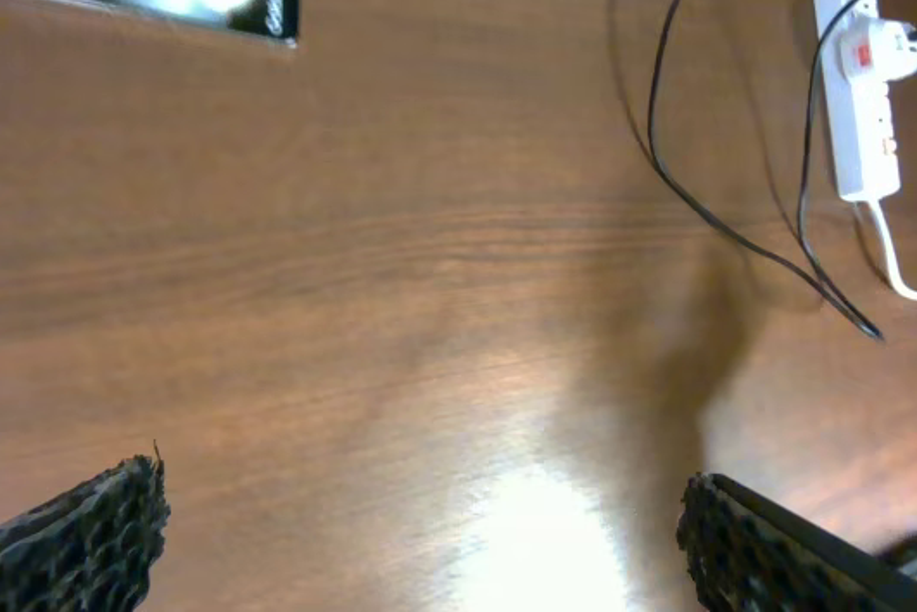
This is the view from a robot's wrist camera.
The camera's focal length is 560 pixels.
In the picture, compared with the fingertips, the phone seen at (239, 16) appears higher.
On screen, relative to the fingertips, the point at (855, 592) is lower.
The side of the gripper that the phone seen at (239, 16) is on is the left.
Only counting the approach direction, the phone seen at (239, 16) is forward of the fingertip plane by 0.295 m.
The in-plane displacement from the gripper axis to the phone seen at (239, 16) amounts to 0.114 m to the left and 0.079 m up.
